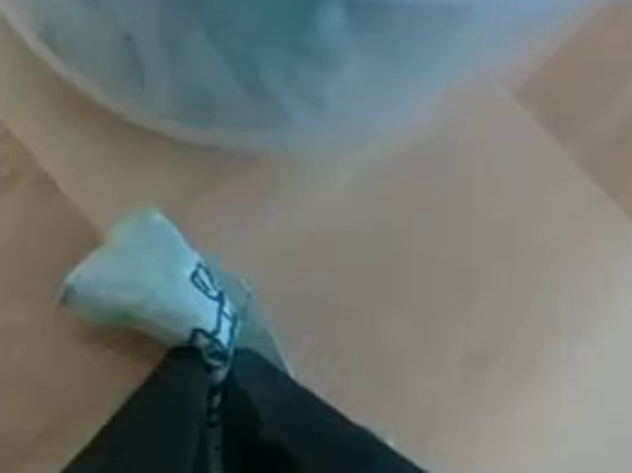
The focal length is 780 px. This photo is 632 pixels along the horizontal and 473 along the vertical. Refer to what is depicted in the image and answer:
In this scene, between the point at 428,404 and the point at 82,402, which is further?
the point at 428,404

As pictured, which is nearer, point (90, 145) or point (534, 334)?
point (90, 145)

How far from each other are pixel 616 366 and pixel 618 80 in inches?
2.11

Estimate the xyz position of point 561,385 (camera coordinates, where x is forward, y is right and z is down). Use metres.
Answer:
(0.135, 0.038, 0.024)

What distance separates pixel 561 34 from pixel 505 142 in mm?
27

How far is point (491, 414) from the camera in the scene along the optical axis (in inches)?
5.06

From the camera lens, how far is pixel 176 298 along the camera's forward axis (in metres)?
0.109

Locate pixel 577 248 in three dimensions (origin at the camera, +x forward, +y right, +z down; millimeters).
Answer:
(144, 43, 2)

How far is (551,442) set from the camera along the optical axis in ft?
0.430

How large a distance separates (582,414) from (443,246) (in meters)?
0.034

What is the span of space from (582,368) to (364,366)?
38mm

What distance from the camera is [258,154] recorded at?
12.5 centimetres

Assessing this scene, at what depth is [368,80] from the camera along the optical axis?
0.128 metres

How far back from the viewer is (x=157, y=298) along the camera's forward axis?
10.8 cm

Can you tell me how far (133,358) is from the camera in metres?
0.109

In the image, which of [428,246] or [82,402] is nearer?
[82,402]

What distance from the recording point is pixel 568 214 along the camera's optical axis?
5.70 inches
